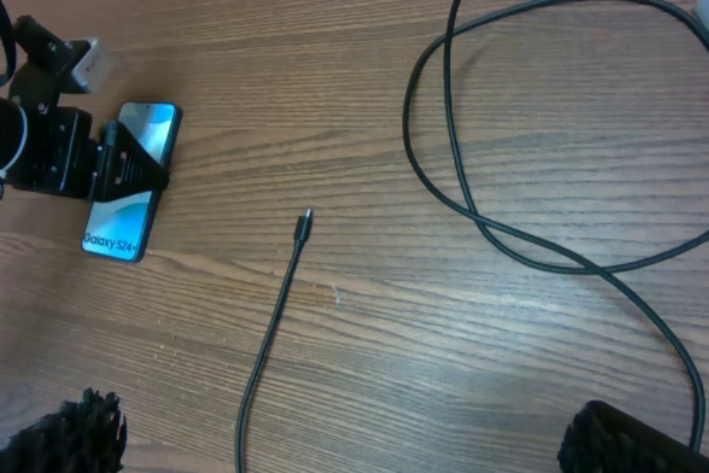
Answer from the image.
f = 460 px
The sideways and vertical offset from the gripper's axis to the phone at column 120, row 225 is 0.225 metres to the left and 0.086 metres down.
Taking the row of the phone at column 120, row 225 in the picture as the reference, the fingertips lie below it.
